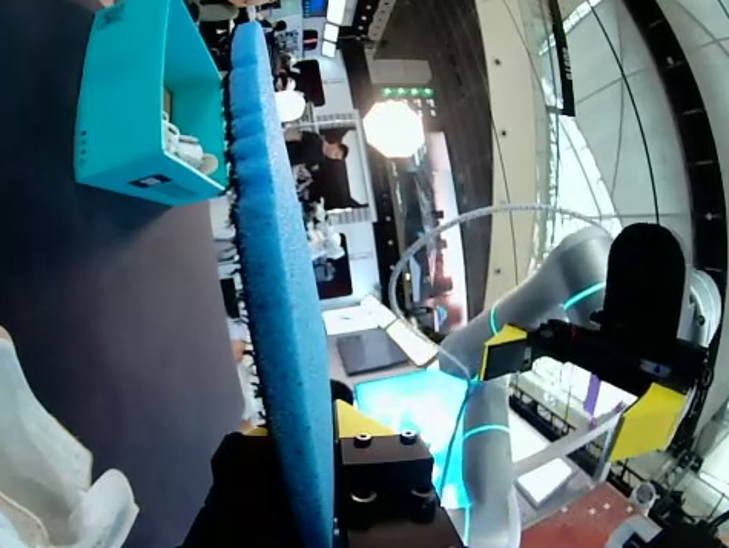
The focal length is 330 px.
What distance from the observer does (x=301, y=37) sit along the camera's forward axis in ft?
19.646

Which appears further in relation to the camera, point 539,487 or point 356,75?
point 356,75

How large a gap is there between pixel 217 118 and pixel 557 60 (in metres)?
5.664

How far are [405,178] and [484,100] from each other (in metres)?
2.362

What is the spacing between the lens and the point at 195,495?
45.7 cm

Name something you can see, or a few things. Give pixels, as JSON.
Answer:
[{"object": "shoe", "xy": [8, 472]}]

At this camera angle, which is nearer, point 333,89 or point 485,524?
point 485,524

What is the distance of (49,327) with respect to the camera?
216mm

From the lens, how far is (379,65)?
6.195m

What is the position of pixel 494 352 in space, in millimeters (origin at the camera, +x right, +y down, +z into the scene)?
(72, 42, 163)

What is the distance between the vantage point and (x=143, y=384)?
0.400 m

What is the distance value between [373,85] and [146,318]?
7.255m

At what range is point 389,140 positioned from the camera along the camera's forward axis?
4.683m

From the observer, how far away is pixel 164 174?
0.378m

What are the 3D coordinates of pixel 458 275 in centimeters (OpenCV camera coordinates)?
(199.5, 3.0, 671.9)

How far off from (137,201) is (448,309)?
683.8cm

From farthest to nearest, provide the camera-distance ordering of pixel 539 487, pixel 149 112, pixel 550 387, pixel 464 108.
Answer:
pixel 464 108 → pixel 550 387 → pixel 539 487 → pixel 149 112

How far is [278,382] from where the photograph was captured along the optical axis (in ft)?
0.165
